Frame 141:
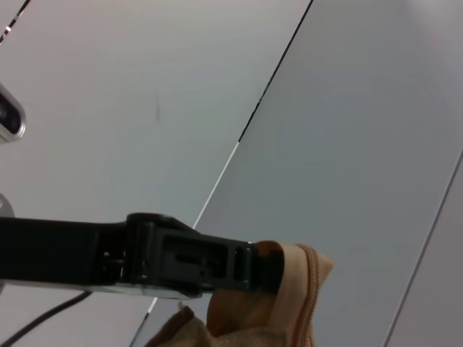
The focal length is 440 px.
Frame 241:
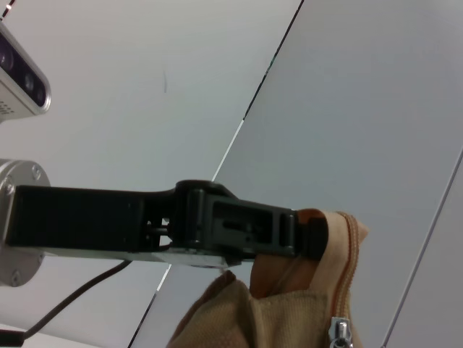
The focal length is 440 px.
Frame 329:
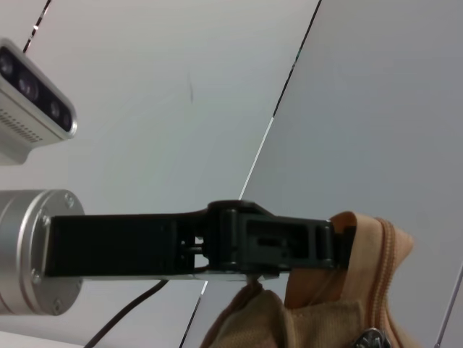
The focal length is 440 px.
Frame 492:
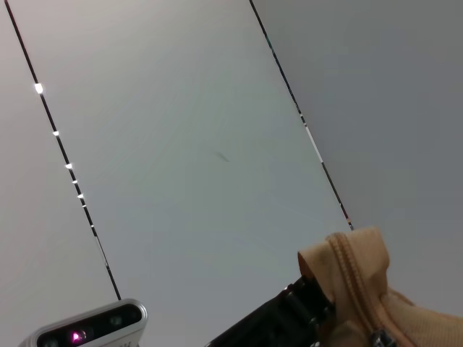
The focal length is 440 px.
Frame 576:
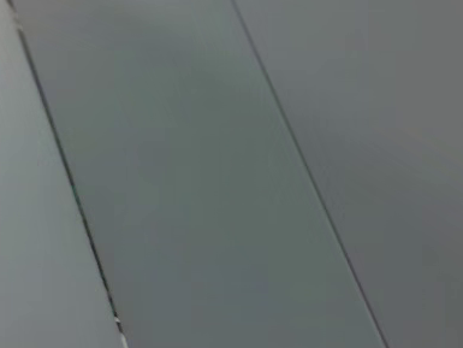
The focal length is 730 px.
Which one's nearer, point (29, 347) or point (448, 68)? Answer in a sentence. Between point (29, 347) and point (448, 68), the one closer to the camera is point (448, 68).
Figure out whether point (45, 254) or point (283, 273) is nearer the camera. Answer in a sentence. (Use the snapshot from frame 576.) Out of point (283, 273) and point (45, 254), closest to the camera is point (283, 273).
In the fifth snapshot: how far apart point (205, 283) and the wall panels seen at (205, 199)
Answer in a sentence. The distance of point (205, 283) from the wall panels seen at (205, 199) is about 9.4 centimeters.
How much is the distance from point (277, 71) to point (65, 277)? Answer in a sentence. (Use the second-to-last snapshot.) Point (65, 277) lies at a distance from point (277, 71) of about 48.7 centimeters.
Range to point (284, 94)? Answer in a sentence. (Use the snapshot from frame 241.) The distance from the camera to point (284, 94) is 75.1 centimeters.
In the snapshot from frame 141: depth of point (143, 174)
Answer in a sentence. The distance between the camera and point (143, 174) comes out to 70.6 centimeters.
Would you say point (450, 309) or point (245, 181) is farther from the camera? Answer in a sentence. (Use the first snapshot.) Comparing point (450, 309) with point (245, 181), the object at greater depth is point (245, 181).
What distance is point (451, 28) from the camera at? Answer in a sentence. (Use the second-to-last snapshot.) The estimated depth of point (451, 28) from the camera is 45.8 centimeters.
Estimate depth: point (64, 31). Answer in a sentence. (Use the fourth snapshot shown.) Seen from the camera, point (64, 31) lies at a depth of 72.9 centimeters.
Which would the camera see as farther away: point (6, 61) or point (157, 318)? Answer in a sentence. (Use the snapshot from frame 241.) Of point (6, 61) and point (157, 318), the more remote from the camera is point (157, 318).
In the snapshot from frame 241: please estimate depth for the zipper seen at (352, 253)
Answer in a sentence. The distance between the lens and the zipper seen at (352, 253) is 18.8 centimeters.
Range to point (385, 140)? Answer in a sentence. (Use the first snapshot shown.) The range from the camera to point (385, 140) is 58.9 centimeters.
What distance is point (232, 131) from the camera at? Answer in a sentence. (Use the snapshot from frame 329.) The photo places point (232, 131) at a depth of 74.6 centimeters.
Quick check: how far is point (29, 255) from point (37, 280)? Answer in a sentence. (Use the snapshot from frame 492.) The segment joining point (29, 255) and point (37, 280) has a length of 3.9 centimeters.
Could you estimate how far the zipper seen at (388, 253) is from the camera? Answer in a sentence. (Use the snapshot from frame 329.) The zipper seen at (388, 253) has a depth from the camera of 18.3 centimeters.
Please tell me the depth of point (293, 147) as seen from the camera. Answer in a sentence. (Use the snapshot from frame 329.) The z-distance from the camera to point (293, 147) is 72.1 centimeters.
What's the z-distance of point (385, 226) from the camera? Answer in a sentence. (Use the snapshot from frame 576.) Point (385, 226) lies at roughly 60.9 centimeters from the camera.
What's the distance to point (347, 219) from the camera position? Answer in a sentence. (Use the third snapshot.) Seen from the camera, point (347, 219) lies at a depth of 19.3 centimeters.
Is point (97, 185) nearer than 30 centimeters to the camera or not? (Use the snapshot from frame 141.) No.
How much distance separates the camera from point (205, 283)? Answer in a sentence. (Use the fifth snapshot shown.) The depth of point (205, 283) is 78.9 centimeters.
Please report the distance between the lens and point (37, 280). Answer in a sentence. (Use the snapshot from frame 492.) The camera sees point (37, 280) at a depth of 66.0 centimeters.
